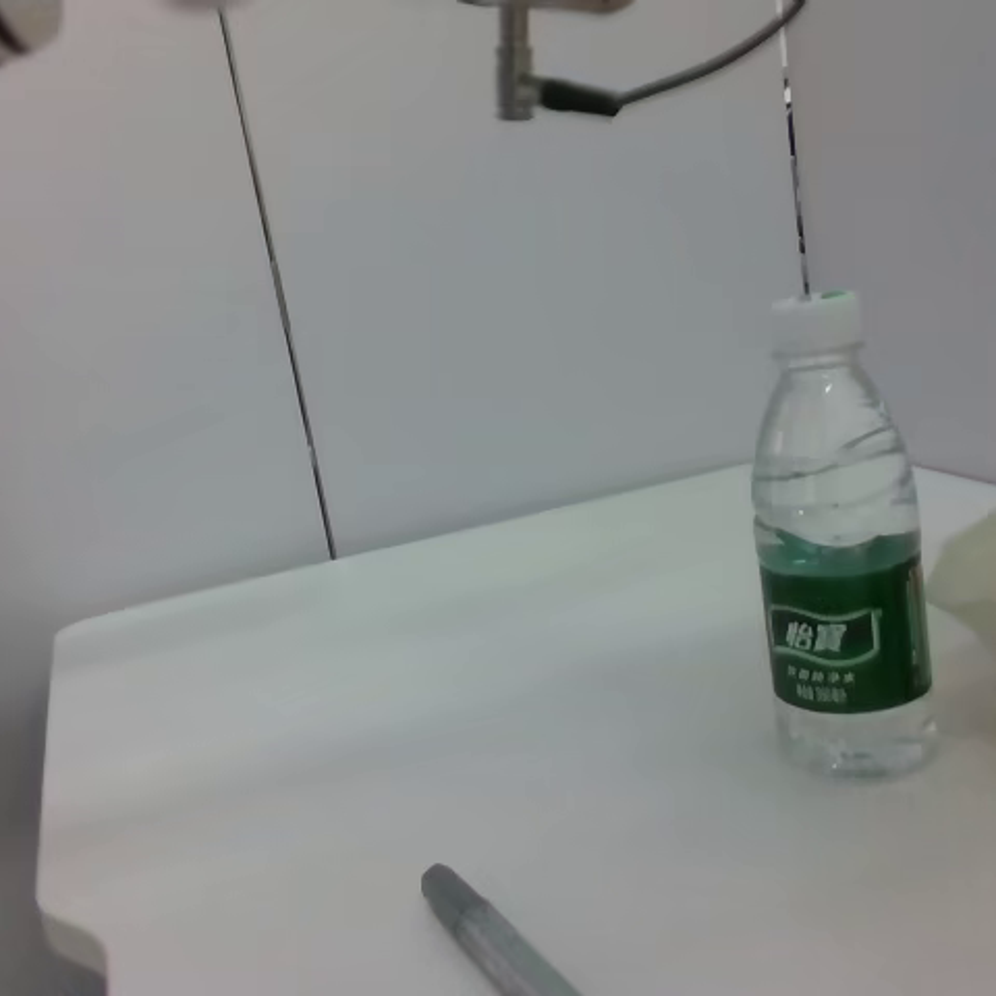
the bottle located at (835, 478) longest dimension: 17.6cm
grip width for the bottle located at (835, 478): 5.7cm
point-to-point distance the bottle located at (835, 478)–the silver glitter pen located at (496, 949): 19.6cm
sensor-to-silver glitter pen located at (496, 949) distance: 37.9cm
